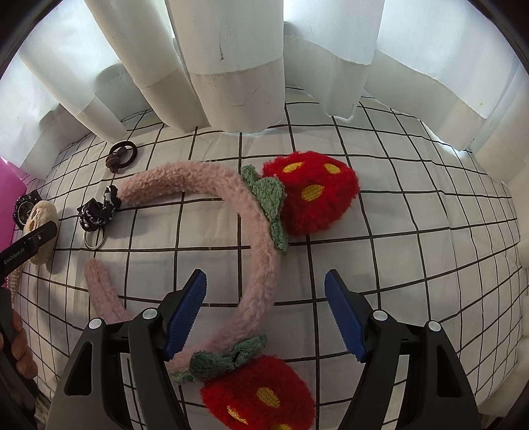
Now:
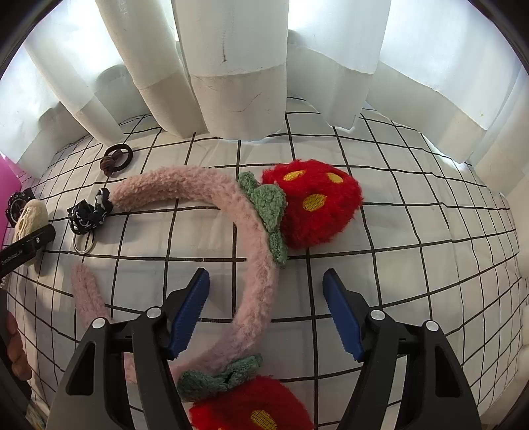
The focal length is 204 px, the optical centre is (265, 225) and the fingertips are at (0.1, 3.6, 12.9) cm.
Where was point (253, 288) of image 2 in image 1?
[257, 273]
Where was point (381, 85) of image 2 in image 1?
[379, 74]
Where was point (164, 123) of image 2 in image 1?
[166, 118]
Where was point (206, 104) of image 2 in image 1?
[207, 100]
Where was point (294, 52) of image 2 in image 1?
[291, 43]
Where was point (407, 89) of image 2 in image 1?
[405, 78]
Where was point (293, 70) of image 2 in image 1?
[291, 61]
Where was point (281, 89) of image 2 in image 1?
[280, 83]
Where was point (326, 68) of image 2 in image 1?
[323, 60]
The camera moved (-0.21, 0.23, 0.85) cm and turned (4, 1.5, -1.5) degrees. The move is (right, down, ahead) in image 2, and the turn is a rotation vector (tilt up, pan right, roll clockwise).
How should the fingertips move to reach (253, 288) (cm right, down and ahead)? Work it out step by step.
Same point in image 1: (257, 273)
Lens distortion: small
With the camera's turn undone = (257, 273) rotated by (-4, -1.5, 1.5) degrees = (250, 288)
Parallax in x = 250 - 253 = -3 px, too small to triangulate
Depth by eye ~ 9.1 cm
Right of the camera = (x - centre x) * depth / focal length = (253 - 265) * 9.1 / 204 = -0.5 cm
Down from the camera = (y - centre y) * depth / focal length = (288 - 225) * 9.1 / 204 = 2.8 cm
Offset = (right, down, depth) - fingertips = (-0.5, 2.8, 9.1) - (0.1, 3.6, 12.9) = (-0.6, -0.8, -3.8) cm
Between the fingers? maybe
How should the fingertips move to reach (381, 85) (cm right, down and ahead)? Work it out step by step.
Same point in image 1: (379, 74)
Lens distortion: too large to triangulate
Depth by eye ~ 17.0 cm
Right of the camera ~ 13.8 cm
Down from the camera ~ -16.7 cm
Offset = (right, down, depth) - fingertips = (13.8, -16.7, 17.0) - (0.1, 3.6, 12.9) = (13.7, -20.3, 4.1) cm
Between the fingers? no
